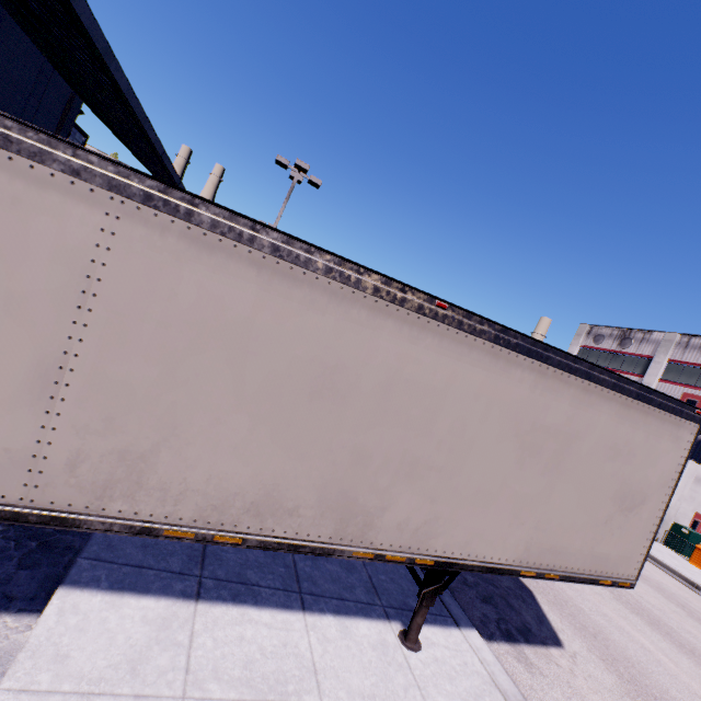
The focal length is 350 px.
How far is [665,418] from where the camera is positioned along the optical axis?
4855 mm

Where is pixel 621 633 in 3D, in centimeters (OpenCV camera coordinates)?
(599, 626, 775)

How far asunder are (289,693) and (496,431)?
3237mm

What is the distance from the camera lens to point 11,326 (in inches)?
99.0

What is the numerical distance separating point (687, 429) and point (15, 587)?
27.8 ft

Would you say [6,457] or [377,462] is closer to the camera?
[6,457]

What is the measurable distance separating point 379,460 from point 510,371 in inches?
69.8

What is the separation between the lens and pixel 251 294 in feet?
9.73

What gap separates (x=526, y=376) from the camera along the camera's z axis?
4.00 metres

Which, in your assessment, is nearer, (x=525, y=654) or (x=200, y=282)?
(x=200, y=282)

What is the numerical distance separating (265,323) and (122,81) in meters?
5.37

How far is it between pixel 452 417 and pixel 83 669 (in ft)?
12.4

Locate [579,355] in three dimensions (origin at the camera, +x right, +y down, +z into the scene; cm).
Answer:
(2381, 51, 3638)

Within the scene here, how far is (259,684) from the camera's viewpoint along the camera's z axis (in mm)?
3162

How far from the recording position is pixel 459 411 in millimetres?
3801

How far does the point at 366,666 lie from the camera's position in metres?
3.82

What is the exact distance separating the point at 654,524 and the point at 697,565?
19389mm

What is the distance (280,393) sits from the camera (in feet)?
10.4

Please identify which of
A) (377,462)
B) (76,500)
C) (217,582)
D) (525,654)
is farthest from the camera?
(525,654)

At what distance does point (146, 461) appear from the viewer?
2934 millimetres

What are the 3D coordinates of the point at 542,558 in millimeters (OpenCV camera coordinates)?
(2507, 2706, 4570)

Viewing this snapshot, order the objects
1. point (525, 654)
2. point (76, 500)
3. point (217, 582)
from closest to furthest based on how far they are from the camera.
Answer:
point (76, 500) < point (217, 582) < point (525, 654)

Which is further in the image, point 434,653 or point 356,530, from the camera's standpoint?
point 434,653
